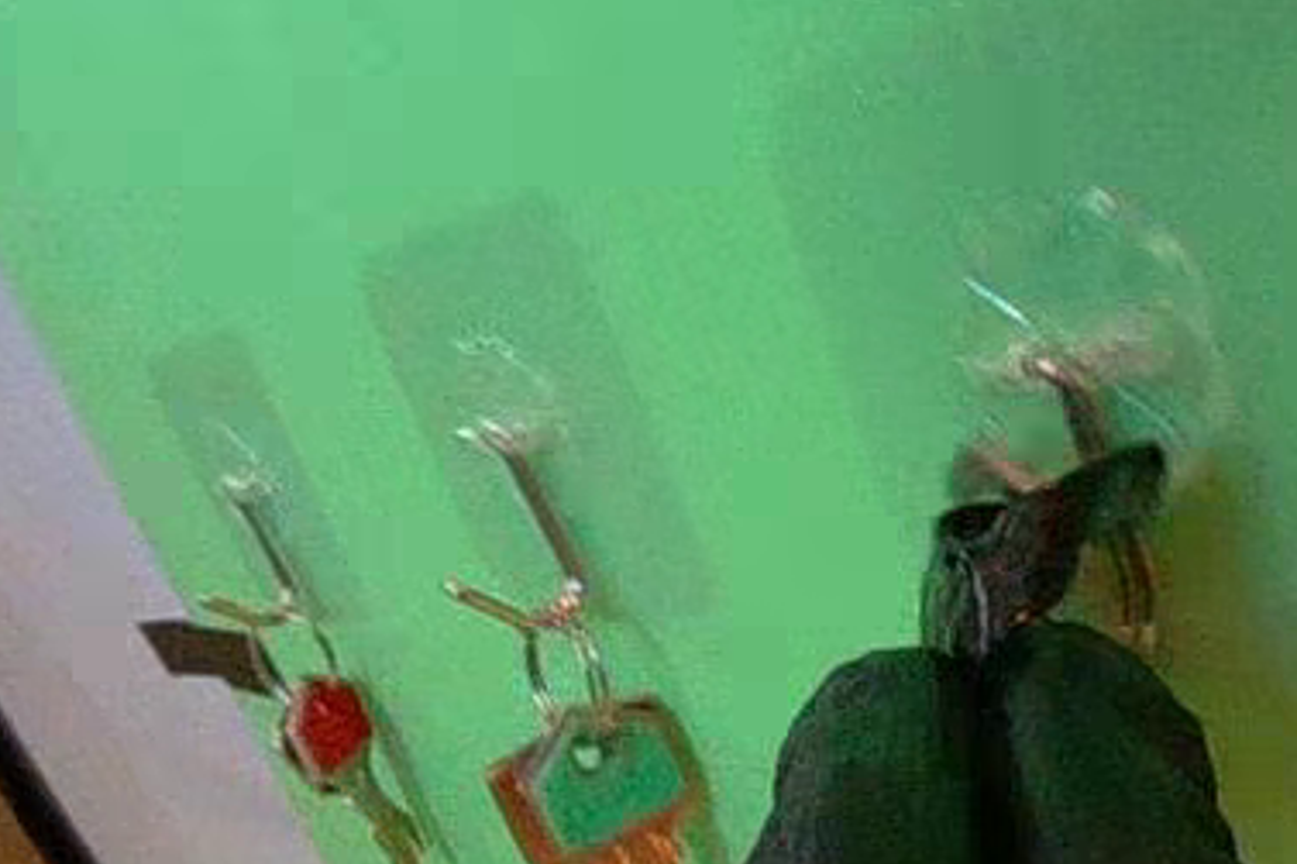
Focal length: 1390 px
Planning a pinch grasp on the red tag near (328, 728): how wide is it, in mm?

It's about 17mm across.

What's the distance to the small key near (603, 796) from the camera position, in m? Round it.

Maybe 0.18m.

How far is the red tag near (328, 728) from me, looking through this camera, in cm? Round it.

About 25cm.

